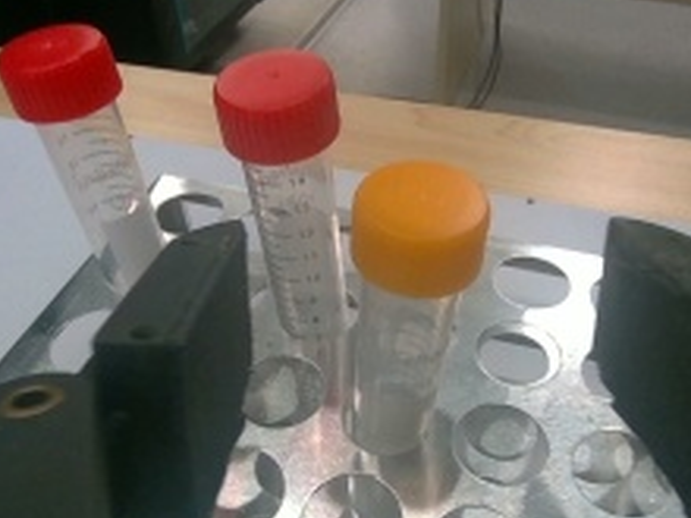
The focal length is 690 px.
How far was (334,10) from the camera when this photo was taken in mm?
2097

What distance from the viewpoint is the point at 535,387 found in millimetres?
141

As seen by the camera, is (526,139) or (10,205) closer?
(10,205)

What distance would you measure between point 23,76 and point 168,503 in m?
0.087

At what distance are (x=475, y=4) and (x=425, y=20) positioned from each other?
59.2cm

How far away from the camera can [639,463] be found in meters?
0.128

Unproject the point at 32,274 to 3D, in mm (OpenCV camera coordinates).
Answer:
(-126, 7, 281)

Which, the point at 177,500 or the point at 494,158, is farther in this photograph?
the point at 494,158

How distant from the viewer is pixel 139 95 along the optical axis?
1.387 ft

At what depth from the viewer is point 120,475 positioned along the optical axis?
0.077 m

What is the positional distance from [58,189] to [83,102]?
0.684 ft

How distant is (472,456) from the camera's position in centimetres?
13.1

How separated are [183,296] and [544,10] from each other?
2.228 meters

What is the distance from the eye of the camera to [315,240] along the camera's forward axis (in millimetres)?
135

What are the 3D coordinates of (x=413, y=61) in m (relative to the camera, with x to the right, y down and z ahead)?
(0.186, -0.537, 1.866)

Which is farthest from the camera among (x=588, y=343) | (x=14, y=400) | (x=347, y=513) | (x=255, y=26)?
(x=255, y=26)

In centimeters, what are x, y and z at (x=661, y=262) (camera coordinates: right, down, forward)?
(4.1, 0.0, 8.6)

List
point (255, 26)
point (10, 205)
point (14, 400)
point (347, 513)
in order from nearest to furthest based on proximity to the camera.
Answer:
point (14, 400) < point (347, 513) < point (10, 205) < point (255, 26)

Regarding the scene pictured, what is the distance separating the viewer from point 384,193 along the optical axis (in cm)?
10.3

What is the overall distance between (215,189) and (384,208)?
108 millimetres

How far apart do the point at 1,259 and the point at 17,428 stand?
0.812 feet

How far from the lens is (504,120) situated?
389 mm

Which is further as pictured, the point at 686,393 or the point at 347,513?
the point at 347,513
